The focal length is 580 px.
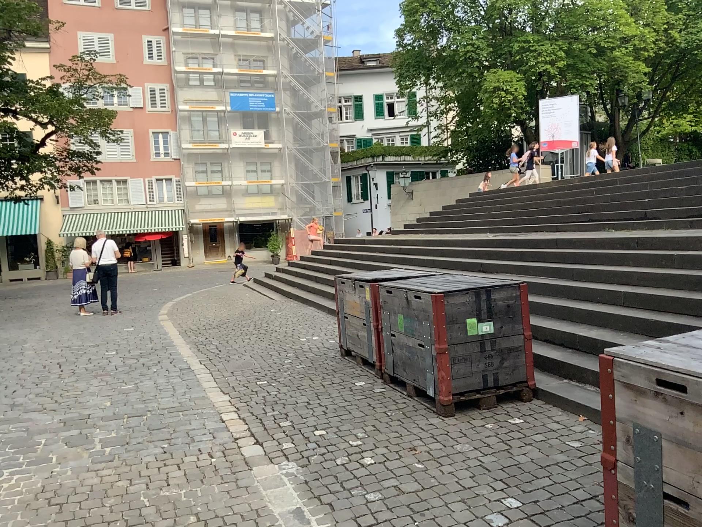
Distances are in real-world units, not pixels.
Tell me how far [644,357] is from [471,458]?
1717 millimetres

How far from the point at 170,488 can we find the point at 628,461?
8.12 ft

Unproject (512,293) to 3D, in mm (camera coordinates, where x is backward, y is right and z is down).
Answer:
(-4516, 1296, 231)

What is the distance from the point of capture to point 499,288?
4.50 m

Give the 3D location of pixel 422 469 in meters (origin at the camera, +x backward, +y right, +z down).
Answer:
(-3.46, 0.46, 1.22)

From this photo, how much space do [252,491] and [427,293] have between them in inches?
76.5

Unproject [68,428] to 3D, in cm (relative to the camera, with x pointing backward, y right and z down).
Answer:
(-456, -216, 128)

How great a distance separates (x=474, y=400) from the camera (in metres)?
4.52

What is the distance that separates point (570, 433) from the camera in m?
3.81

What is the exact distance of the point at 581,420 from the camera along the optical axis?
4.03 meters

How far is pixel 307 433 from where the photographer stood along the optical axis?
165 inches

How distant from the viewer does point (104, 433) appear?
441cm

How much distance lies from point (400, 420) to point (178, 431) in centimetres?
168

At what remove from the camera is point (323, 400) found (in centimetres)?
495

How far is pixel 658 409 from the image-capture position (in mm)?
1984

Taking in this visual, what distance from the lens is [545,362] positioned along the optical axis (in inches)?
195
